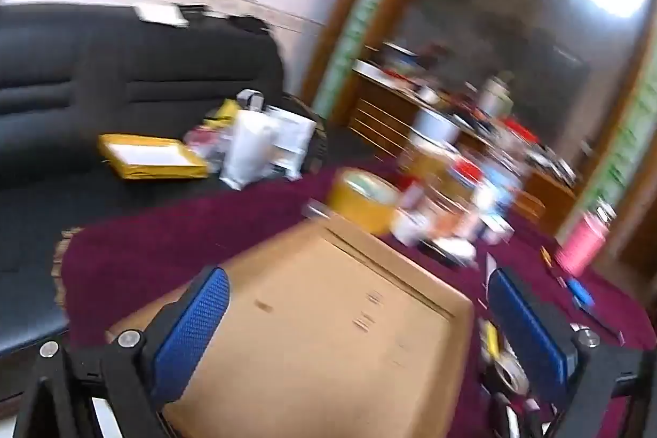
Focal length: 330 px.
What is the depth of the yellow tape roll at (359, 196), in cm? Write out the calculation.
Actual size ≈ 9.7 cm
Edge pixels: (333, 184), (392, 213)
Apparent size = √((392 − 333)² + (213 − 184)²) = 66 px
Depth = focal length × actual size ÷ apparent size = 330 × 9.7 ÷ 66 = 48.5 cm
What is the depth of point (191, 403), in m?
0.158
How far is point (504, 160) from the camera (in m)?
0.625
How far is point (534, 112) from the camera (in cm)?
149.8
